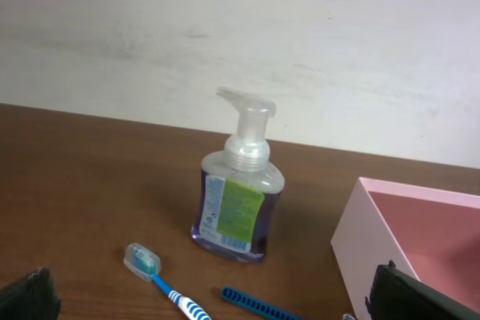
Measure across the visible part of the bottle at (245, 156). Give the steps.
Physical size ≈ 16.5 cm
Edge pixels: (224, 256), (259, 97)
Size in pixels = √((259 − 224)² + (256 − 97)²) = 163 px
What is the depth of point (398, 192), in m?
0.342
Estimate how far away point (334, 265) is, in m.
0.357
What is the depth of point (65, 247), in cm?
32.6
